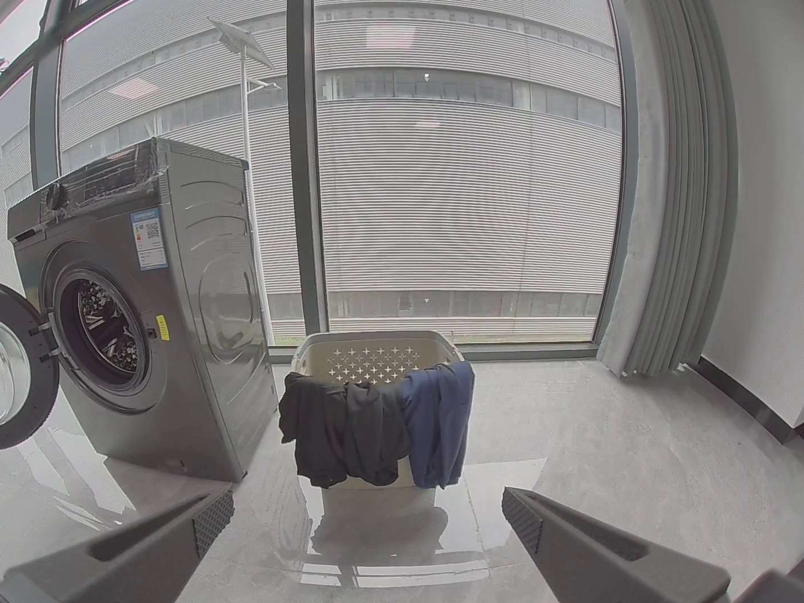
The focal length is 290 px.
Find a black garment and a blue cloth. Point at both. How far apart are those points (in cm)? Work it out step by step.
Black garment: at (346, 432), depth: about 56.5 cm
Blue cloth: at (436, 395), depth: about 55.2 cm
Offset across the image: about 19.0 cm
Depth offset = 56.5 - 55.2 = 1.3 cm
Straight-line distance = sqrt(offset across the image^2 + depth offset^2) = sqrt(19.0^2 + 1.3^2) = 19.0 cm
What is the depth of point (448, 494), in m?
0.69
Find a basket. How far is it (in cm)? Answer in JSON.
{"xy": [350, 356], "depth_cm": 81.4}
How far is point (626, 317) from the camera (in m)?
1.02
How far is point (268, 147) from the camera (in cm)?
102.1
